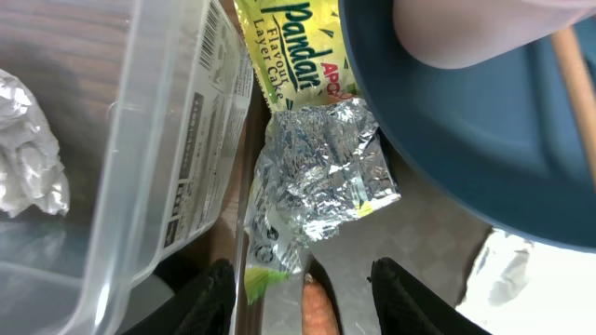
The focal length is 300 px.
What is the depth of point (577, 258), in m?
0.13
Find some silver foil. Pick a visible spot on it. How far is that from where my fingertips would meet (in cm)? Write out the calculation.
Where the fingertips would meet: at (297, 274), depth ≈ 9.5 cm
Silver foil: at (323, 182), depth ≈ 15.5 cm
Forward = object depth - fingertip depth = 15.5 - 9.5 = 6.0 cm
Right of the fingertips ≈ 1.3 cm
Down from the fingertips ≈ -2.6 cm
Total distance = sqrt(forward^2 + right^2 + down^2) = sqrt(6.0^2 + 1.3^2 + (-2.6)^2) = 6.7 cm
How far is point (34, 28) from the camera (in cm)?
17.8
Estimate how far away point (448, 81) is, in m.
0.15
